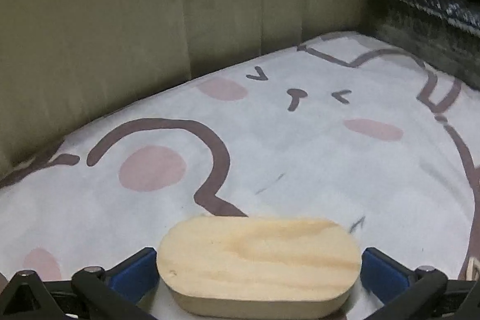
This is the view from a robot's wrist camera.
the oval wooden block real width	4.8 cm
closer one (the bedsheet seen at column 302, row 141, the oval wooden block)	the oval wooden block
